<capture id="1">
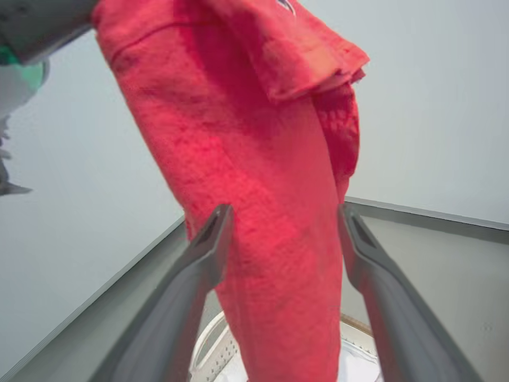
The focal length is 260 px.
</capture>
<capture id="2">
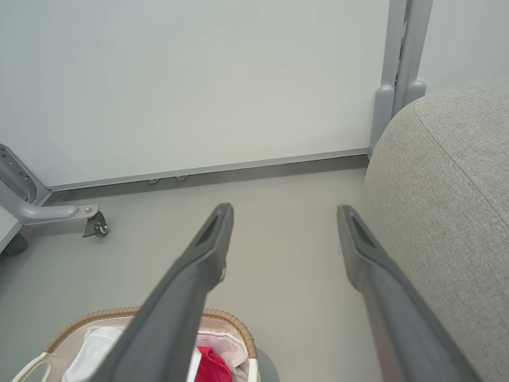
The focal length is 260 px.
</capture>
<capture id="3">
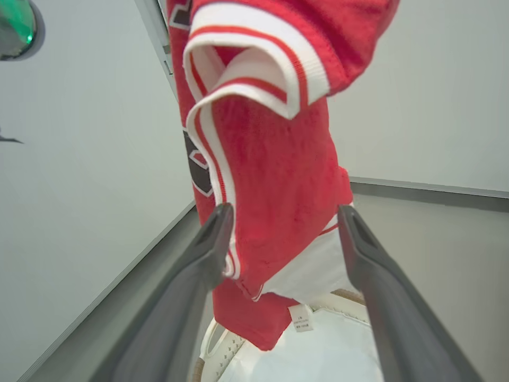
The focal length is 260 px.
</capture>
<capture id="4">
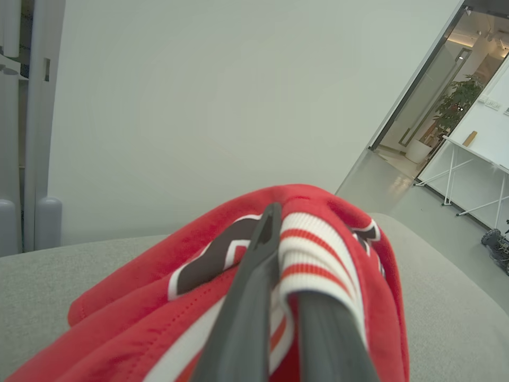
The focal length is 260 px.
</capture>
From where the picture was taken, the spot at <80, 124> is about 0.494 m away.
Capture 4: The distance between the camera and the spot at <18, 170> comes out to 0.490 m.
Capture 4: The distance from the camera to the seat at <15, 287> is 0.258 m.
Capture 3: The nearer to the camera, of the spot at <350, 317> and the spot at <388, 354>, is the spot at <388, 354>.
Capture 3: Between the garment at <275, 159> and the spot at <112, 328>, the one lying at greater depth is the spot at <112, 328>.
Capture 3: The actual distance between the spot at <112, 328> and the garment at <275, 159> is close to 0.699 m.
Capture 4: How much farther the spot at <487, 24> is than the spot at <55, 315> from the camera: 2.936 m.
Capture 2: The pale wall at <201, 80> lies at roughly 0.560 m from the camera.
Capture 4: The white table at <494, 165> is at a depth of 2.895 m.
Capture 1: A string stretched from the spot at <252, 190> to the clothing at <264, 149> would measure 0.020 m.
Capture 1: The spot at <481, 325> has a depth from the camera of 0.474 m.
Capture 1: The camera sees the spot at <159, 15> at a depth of 0.106 m.
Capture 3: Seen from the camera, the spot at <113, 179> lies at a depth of 0.632 m.
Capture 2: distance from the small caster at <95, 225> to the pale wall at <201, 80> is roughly 0.449 m
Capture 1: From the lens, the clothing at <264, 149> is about 0.122 m away.
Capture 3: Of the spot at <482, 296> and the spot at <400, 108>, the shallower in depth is the spot at <482, 296>.
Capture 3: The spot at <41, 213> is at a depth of 0.524 m.
